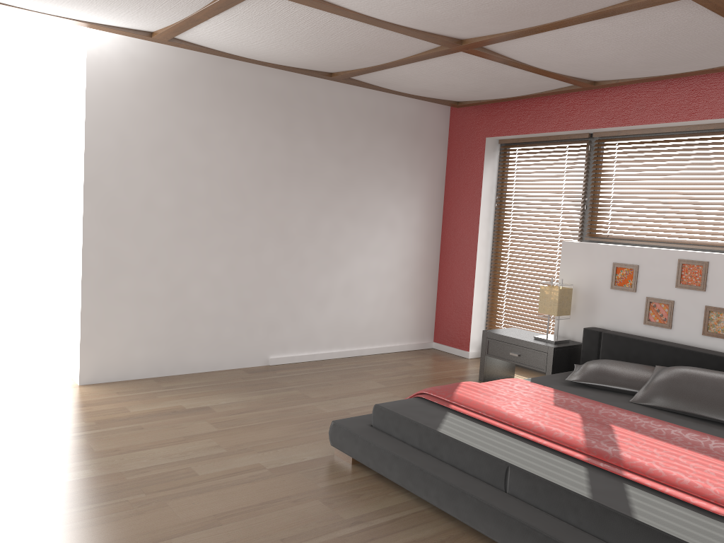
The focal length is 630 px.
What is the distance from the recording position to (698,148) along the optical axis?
451cm

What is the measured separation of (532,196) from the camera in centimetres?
566

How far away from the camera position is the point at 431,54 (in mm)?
4019

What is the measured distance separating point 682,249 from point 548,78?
1.58 m

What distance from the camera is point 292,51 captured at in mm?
4011

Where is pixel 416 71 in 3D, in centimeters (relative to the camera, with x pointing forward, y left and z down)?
(446, -38, -143)

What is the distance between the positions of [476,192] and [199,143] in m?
2.63

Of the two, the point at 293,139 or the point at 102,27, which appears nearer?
the point at 102,27

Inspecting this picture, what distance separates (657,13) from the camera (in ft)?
10.0

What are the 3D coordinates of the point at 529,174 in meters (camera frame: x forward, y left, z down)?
(5.75, -1.54, -0.89)

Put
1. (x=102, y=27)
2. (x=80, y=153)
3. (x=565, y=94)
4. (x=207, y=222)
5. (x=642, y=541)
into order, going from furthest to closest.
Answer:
(x=565, y=94) > (x=207, y=222) > (x=80, y=153) > (x=102, y=27) > (x=642, y=541)

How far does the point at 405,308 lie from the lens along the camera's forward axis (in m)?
6.15

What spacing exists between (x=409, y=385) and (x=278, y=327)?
3.99ft

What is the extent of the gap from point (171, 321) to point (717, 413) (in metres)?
3.64

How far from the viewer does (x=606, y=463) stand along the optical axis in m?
2.64

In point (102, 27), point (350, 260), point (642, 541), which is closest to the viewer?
point (642, 541)

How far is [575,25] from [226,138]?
2.68 meters

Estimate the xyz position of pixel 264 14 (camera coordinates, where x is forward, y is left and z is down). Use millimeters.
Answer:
(3414, 529, -1399)

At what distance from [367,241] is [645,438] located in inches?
131

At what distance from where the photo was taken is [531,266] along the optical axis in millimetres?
5672

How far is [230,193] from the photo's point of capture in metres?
4.91

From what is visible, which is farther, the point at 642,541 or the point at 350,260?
the point at 350,260

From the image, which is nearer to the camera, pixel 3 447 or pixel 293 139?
pixel 3 447
